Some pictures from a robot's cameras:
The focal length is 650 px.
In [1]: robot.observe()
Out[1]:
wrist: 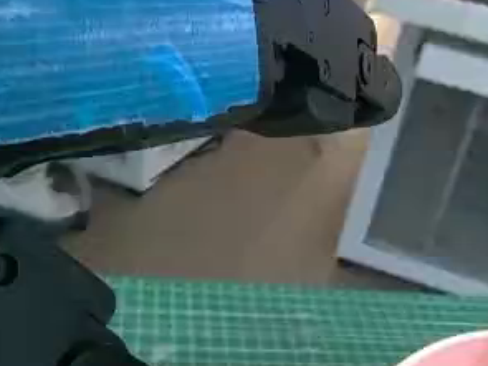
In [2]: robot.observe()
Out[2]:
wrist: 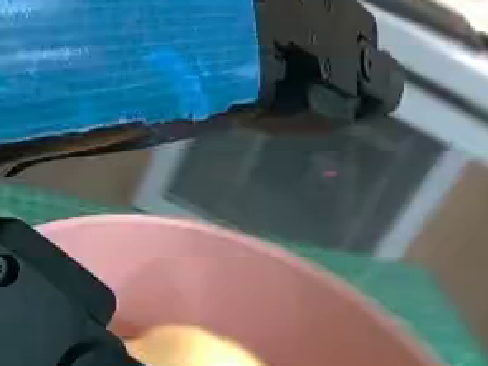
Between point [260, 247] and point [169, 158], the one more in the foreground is point [260, 247].
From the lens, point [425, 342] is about 1.3 feet away.
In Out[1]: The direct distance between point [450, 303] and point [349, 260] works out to 3.0 feet.
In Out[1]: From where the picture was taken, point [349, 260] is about 4.3 feet away.
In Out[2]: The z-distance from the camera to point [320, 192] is 4.0 feet.
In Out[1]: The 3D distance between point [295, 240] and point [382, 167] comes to 1.0 feet.
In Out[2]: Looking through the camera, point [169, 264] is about 0.8 feet away.
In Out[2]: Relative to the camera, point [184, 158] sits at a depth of 4.1 feet.
